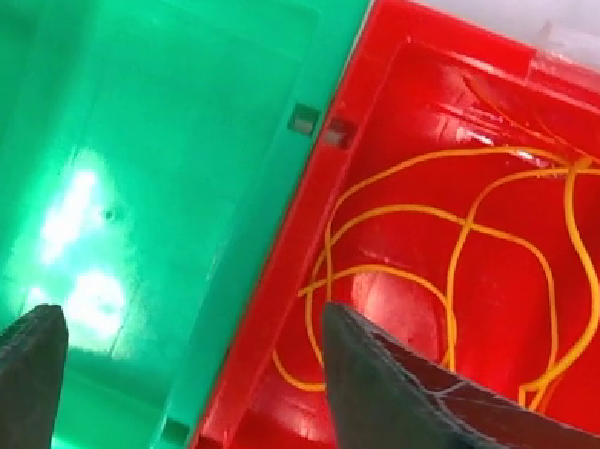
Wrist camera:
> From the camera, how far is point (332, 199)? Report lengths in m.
0.17 meters
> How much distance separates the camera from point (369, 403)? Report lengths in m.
0.11 meters
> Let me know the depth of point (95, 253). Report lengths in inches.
10 inches
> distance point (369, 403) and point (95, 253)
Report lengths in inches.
6 inches
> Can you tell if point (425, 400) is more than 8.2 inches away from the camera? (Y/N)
N
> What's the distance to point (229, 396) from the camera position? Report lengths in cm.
17 centimeters
